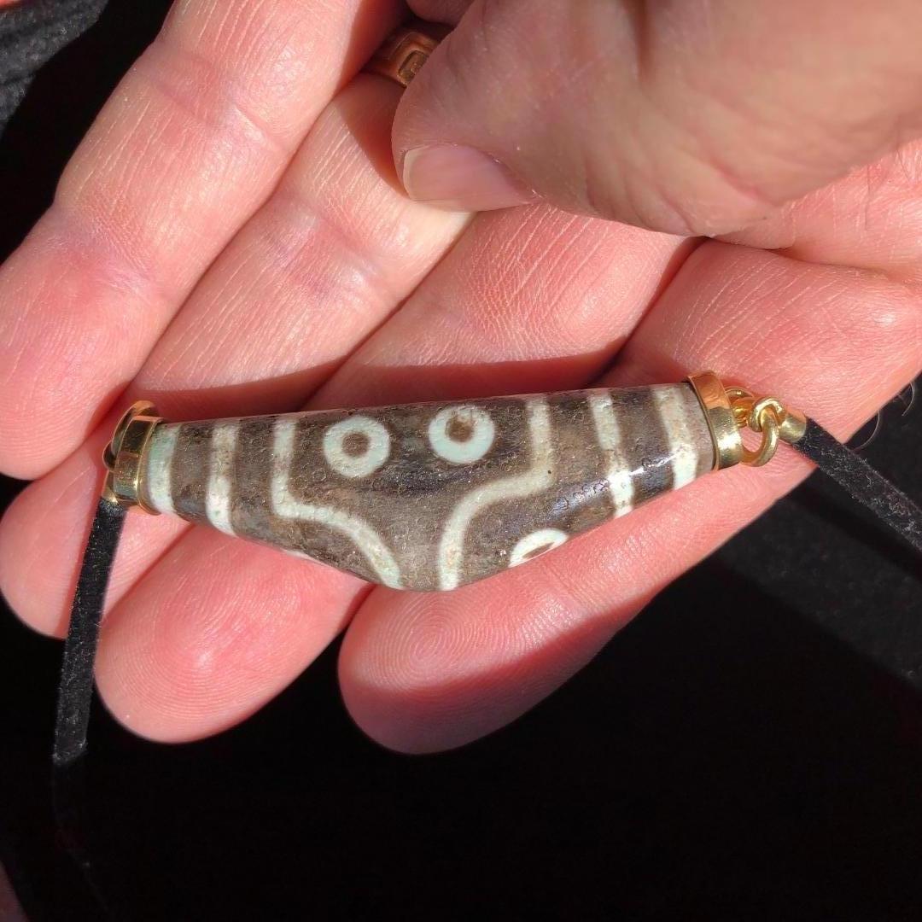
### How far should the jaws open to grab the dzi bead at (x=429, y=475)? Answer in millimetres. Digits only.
19

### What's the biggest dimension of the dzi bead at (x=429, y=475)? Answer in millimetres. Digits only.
61

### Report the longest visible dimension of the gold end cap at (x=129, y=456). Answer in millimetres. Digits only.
12

